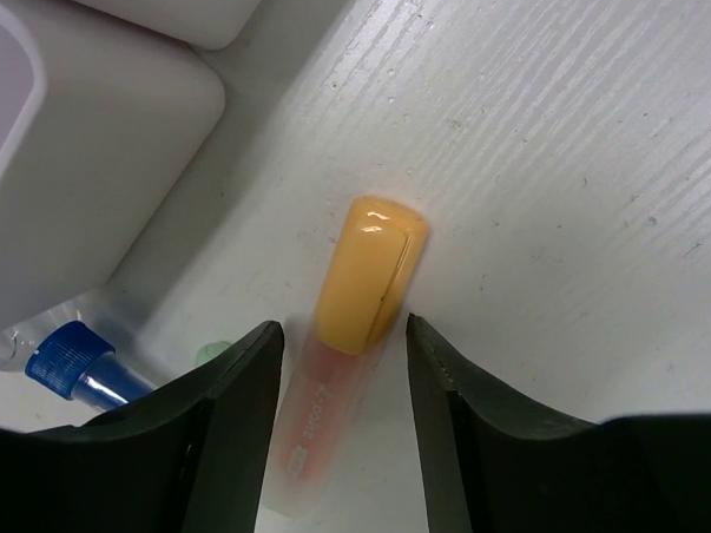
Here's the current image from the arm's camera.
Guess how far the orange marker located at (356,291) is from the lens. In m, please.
Looks like 0.137 m.
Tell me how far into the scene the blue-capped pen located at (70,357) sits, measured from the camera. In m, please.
Depth: 0.152 m.
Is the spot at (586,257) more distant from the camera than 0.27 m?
Nope.
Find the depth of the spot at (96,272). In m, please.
Looks like 0.149 m.
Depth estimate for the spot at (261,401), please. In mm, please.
117 mm or so.
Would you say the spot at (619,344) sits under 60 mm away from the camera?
Nope.
